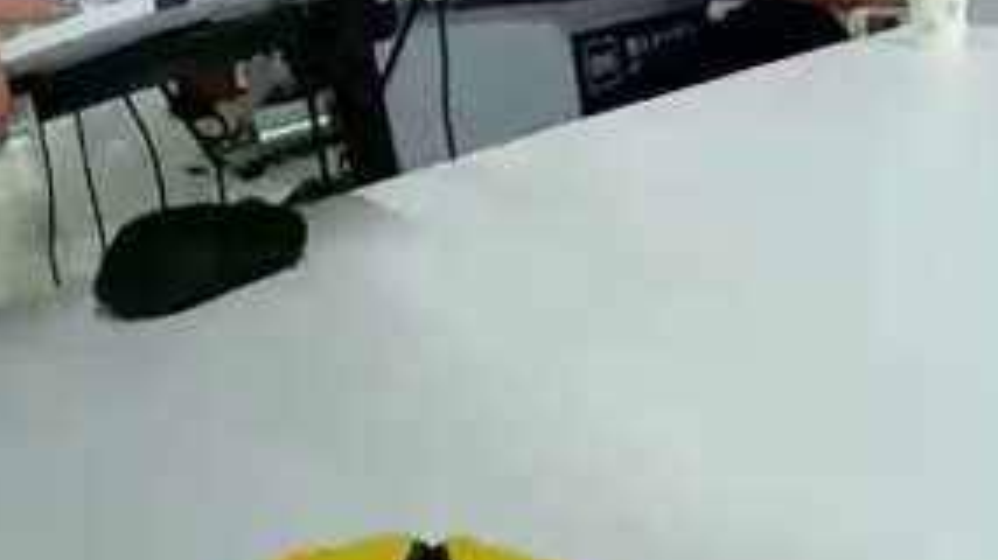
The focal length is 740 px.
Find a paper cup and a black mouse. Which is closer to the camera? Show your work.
Paper cup: pixel (933, 1), depth: about 53.9 cm
Black mouse: pixel (201, 250), depth: about 31.8 cm
Compare the depths: 31.8 < 53.9
Closer: black mouse
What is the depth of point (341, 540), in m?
0.15
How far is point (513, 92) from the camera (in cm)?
226.2
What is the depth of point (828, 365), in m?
0.17
